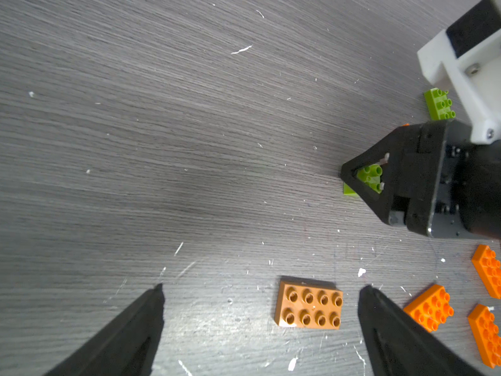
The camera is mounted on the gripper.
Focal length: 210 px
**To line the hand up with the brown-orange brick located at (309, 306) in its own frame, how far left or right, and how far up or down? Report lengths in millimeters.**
It's 47 millimeters right and 89 millimeters down.

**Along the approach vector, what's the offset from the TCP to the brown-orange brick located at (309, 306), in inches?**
2.3 inches forward.

